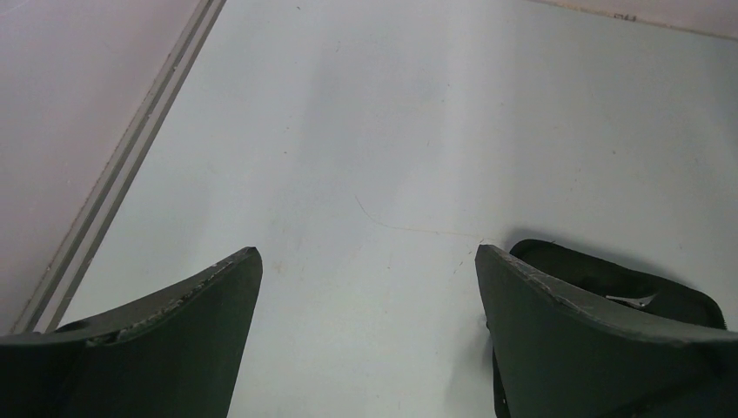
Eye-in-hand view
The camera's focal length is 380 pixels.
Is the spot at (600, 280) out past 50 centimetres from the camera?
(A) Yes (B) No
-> (B) No
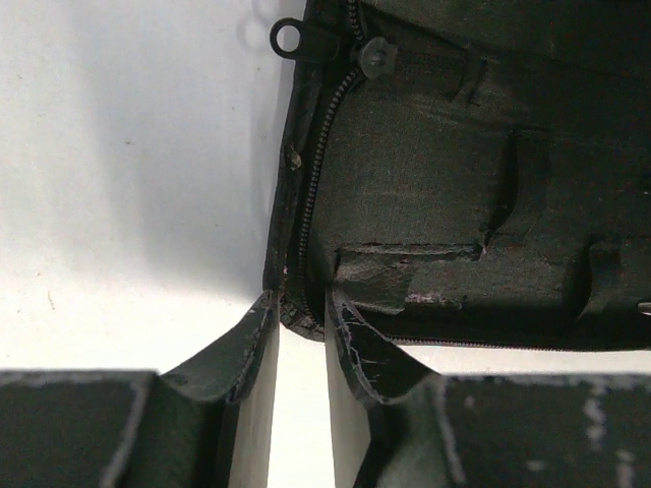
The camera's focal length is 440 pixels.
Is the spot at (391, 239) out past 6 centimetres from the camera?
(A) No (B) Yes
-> (B) Yes
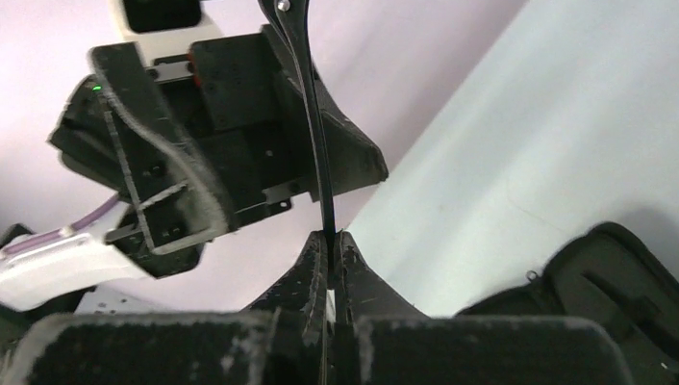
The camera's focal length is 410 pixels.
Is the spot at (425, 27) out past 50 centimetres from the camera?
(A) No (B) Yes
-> (B) Yes
